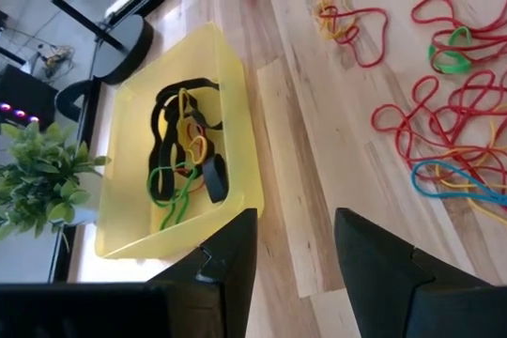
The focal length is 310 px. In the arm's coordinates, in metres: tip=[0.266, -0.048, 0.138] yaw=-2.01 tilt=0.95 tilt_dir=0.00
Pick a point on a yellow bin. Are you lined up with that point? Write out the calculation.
Yellow bin: pixel (235, 122)
Going straight down, the gripper lands at: (394, 278)
Error right in the picture ≈ -0.117 m
Error up in the picture ≈ 0.154 m
Picture right, in the arm's axes = (cos(yaw), sin(yaw)) = (cos(-2.01), sin(-2.01)) = (-0.425, -0.905)
Picture up, in the arm's axes = (-sin(yaw), cos(yaw)) = (0.905, -0.425)
Move = error right * picture right + error up * picture up = -0.117 * (-0.425, -0.905) + 0.154 * (0.905, -0.425) = (0.189, 0.040) m
Target = tip + move = (0.266, -0.048) + (0.189, 0.040) = (0.455, -0.008) m
Length of the move = sqrt(0.189^2 + 0.040^2) = 0.193 m
Lined up (within 0.02 m)? 0.193 >= 0.02, so no
